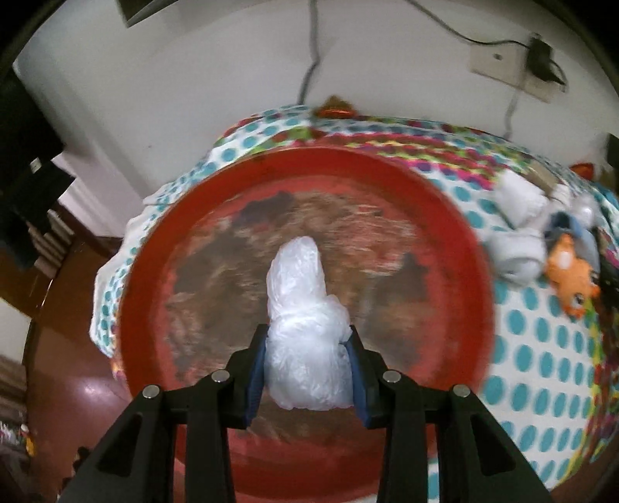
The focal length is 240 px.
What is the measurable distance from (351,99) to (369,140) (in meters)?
0.11

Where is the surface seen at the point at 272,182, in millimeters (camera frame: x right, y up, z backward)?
(-39, 101, -271)

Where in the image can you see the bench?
(542, 372)

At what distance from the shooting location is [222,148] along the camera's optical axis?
31.7 centimetres

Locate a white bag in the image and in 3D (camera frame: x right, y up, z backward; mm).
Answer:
(306, 333), at (0, -30, -103)

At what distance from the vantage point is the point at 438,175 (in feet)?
0.80

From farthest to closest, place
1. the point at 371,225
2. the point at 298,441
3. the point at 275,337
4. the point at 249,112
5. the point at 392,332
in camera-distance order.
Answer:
1. the point at 249,112
2. the point at 371,225
3. the point at 392,332
4. the point at 298,441
5. the point at 275,337

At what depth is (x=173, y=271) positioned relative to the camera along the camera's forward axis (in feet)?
0.76

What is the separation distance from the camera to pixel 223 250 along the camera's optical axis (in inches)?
9.21

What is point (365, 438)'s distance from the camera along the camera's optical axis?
0.423 ft

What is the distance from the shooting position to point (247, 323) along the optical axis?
18.9cm

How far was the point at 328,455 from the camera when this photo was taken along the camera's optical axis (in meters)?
0.13

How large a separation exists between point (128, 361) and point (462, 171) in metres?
0.42

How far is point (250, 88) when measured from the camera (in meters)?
0.34

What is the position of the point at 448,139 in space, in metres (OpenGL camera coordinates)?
(0.221, 0.197, -0.279)

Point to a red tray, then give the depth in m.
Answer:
(457, 217), 0.163 m

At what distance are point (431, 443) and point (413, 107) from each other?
43.9cm

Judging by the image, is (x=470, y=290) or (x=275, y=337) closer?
(x=275, y=337)

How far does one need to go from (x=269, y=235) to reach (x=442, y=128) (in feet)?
1.08

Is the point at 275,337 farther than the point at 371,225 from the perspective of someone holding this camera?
No
